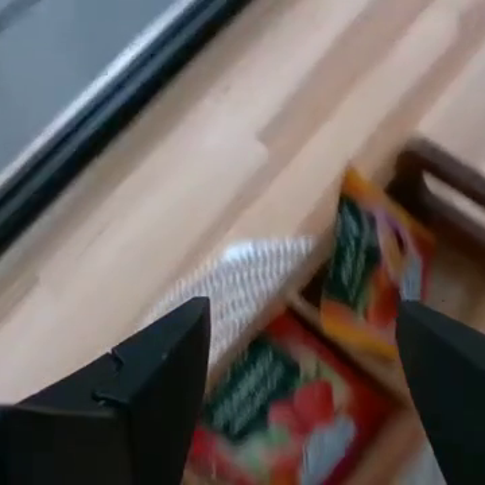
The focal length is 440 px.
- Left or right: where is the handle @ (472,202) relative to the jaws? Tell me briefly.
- Easy: right.
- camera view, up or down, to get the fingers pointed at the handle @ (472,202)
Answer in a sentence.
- Go up to aim at the handle @ (472,202).
